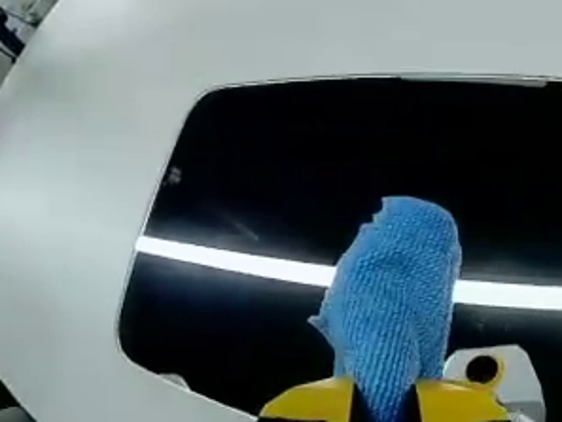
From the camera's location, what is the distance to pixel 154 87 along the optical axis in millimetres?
267

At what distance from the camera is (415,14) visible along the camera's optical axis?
18.9 centimetres

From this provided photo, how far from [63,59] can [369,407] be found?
1.620 ft

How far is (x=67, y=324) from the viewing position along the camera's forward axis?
0.715ft

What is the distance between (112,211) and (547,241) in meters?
0.229

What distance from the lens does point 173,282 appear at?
184 mm

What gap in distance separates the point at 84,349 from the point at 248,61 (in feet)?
0.640

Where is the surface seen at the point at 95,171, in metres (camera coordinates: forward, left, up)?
(0.260, 0.133, 0.027)

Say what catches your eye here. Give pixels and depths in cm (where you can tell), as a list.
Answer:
- blue cleaning cloth (392, 292): 10.2 cm
- dark rectangular mirror (303, 186)

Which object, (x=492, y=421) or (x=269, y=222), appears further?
(x=269, y=222)

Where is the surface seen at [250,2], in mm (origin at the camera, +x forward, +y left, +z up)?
(261, 28, 149)

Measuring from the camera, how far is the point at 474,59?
160 mm

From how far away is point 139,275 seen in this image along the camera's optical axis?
197 mm

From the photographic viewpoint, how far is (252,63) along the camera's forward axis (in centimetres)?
22.6

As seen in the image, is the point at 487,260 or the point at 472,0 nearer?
the point at 487,260

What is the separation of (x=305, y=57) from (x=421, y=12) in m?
0.069

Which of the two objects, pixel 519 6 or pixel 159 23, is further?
pixel 159 23

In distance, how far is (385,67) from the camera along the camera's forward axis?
180 millimetres
